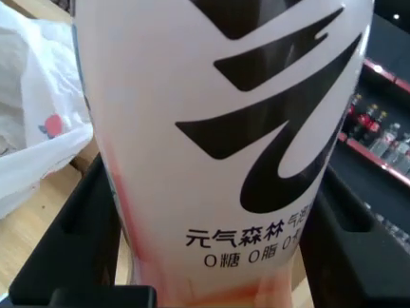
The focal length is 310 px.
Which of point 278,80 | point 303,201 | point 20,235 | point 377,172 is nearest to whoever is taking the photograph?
point 278,80

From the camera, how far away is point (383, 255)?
74 mm

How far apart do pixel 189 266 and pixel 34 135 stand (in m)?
0.32

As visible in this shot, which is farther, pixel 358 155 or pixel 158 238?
pixel 358 155

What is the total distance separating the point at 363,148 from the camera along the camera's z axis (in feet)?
5.72

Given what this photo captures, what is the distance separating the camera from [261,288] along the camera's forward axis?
8.8 centimetres

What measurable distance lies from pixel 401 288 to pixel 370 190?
196.0 cm

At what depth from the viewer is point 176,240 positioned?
74 mm

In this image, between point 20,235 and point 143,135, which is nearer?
point 143,135

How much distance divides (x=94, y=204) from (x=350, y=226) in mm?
71

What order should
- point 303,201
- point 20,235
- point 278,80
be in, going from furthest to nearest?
point 20,235
point 303,201
point 278,80

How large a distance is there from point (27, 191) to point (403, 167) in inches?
74.70

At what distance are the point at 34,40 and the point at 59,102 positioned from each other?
0.07 metres

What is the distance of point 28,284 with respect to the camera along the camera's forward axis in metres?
0.06

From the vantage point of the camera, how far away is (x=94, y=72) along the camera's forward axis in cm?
5.8

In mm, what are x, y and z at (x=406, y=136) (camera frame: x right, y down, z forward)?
(1070, -94, 1726)

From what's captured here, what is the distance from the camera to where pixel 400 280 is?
2.71 inches

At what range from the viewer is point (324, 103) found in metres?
0.06

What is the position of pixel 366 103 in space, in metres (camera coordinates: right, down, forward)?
(0.892, -0.277, 1.775)

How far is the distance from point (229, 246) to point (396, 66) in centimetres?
209.2

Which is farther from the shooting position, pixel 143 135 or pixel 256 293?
pixel 256 293

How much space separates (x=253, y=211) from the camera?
2.79 inches

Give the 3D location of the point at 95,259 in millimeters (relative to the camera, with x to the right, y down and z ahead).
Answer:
(-26, 25, 72)
